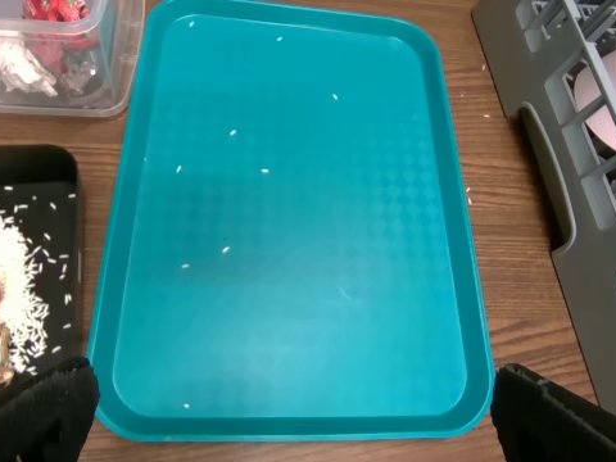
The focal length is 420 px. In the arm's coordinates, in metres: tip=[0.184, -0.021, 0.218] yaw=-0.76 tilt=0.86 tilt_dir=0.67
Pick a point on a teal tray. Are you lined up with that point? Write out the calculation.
Teal tray: pixel (299, 335)
Going straight down, the gripper lands at: (244, 396)
Offset right in the picture ~ 0.040 m
Offset up in the picture ~ 0.045 m
Picture right, in the arm's axes = (cos(yaw), sin(yaw)) = (cos(-0.76), sin(-0.76)) = (0.725, -0.689)
Picture up, in the arm's axes = (-sin(yaw), cos(yaw)) = (0.689, 0.725)
Move = offset right * picture right + offset up * picture up = 0.040 * (0.725, -0.689) + 0.045 * (0.689, 0.725) = (0.060, 0.005) m
New position = tip + move = (0.184, -0.021) + (0.060, 0.005) = (0.244, -0.016) m
Distance to move = sqrt(0.060**2 + 0.005**2) = 0.060 m
Lined up (within 0.02 m)? 0.060 >= 0.02, so no
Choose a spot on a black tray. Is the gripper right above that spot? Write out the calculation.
Black tray: pixel (36, 168)
Going straight down, the gripper lands at: (244, 396)
Offset right in the picture ~ -0.173 m
Offset up in the picture ~ 0.164 m
Picture right, in the arm's axes = (cos(yaw), sin(yaw)) = (cos(-0.76), sin(-0.76)) = (0.725, -0.689)
Picture up, in the arm's axes = (-sin(yaw), cos(yaw)) = (0.689, 0.725)
Move = offset right * picture right + offset up * picture up = -0.173 * (0.725, -0.689) + 0.164 * (0.689, 0.725) = (-0.012, 0.238) m
New position = tip + move = (0.184, -0.021) + (-0.012, 0.238) = (0.172, 0.217) m
Distance to move = sqrt((-0.012)**2 + 0.238**2) = 0.238 m
Lined up (within 0.02 m)? 0.238 >= 0.02, so no
